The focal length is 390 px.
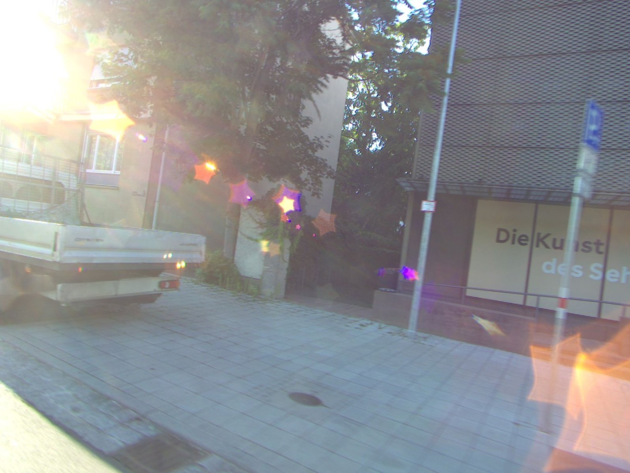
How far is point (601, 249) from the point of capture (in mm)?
9082

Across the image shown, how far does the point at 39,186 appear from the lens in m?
7.07

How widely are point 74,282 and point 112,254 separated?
945 millimetres

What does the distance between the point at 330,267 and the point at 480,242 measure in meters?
6.30

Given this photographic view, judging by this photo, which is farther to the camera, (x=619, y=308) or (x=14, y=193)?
(x=619, y=308)

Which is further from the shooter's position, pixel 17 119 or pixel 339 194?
pixel 339 194

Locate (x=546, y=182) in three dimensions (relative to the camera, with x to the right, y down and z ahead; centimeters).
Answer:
(548, -123, 900)

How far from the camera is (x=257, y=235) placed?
10.3 meters

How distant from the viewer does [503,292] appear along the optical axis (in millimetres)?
9871

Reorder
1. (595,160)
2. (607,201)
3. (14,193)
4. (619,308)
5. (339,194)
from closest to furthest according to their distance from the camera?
1. (595,160)
2. (14,193)
3. (607,201)
4. (619,308)
5. (339,194)

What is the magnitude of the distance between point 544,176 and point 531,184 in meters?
0.32

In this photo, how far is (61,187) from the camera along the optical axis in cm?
754

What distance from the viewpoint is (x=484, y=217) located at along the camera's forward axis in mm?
10253

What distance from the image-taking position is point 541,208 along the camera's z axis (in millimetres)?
9676

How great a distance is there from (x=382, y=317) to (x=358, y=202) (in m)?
18.3

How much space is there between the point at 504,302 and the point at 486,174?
322 centimetres

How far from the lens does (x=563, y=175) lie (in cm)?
888

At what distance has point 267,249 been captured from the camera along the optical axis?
10.0 metres

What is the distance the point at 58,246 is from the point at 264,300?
5406 mm

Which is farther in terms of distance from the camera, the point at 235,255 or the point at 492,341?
the point at 235,255

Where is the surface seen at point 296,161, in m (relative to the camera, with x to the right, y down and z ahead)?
(-0.53, -2.12, 11.53)

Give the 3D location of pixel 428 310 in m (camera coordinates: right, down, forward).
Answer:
(2.31, 1.43, 7.76)

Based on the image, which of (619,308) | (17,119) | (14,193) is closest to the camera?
(14,193)
